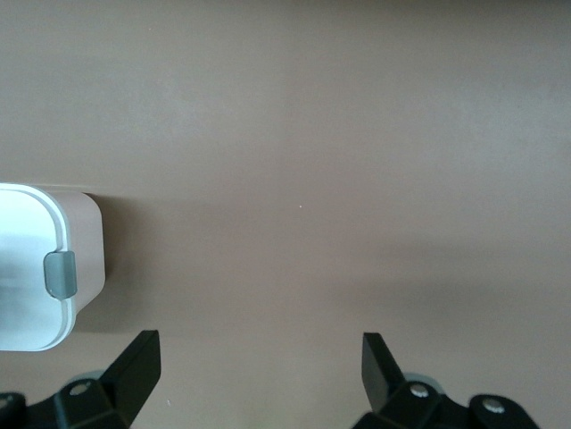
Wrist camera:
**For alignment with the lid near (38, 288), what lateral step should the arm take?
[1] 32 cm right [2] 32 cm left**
2

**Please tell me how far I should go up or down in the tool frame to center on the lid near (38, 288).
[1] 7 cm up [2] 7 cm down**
2

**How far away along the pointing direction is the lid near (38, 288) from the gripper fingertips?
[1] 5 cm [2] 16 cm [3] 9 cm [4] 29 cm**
4

